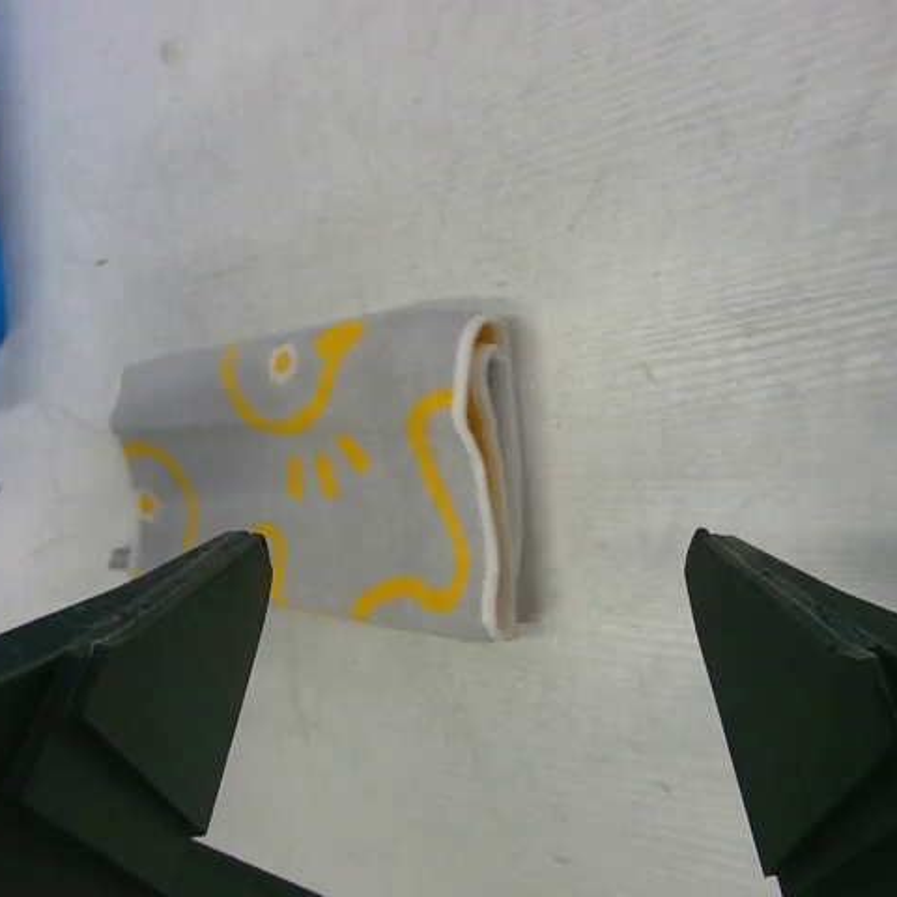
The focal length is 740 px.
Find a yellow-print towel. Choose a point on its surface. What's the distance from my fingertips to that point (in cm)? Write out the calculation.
Where the fingertips would meet: pixel (463, 538), depth ≈ 14.9 cm
Yellow-print towel: pixel (352, 440), depth ≈ 30.1 cm
Forward = object depth - fingertip depth = 30.1 - 14.9 = 15.2 cm
Right of the fingertips ≈ -4.9 cm
Down from the fingertips ≈ -2.1 cm
Straight-line distance = √(forward² + right² + down²) = √(15.2² + (-4.9)² + (-2.1)²) = 16.1 cm
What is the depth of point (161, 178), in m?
0.400
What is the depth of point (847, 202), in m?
0.204
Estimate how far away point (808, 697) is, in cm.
9.6
